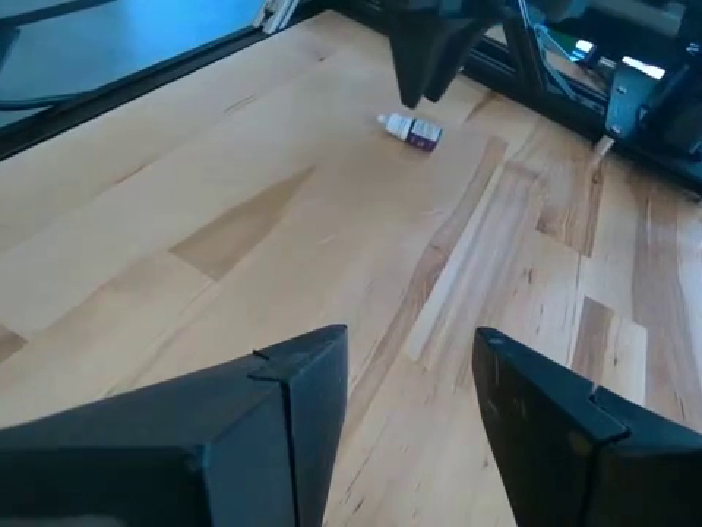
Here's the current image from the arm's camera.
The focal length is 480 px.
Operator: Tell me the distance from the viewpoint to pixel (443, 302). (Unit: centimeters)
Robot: Roughly 26.3 centimeters.
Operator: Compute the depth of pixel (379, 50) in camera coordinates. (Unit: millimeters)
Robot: Roughly 454 millimeters.
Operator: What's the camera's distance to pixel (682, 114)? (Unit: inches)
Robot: Roughly 16.1 inches.
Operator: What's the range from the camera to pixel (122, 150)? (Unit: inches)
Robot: Roughly 11.0 inches.
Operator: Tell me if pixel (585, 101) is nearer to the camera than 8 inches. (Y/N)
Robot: N.
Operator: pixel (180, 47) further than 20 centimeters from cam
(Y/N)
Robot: Y.
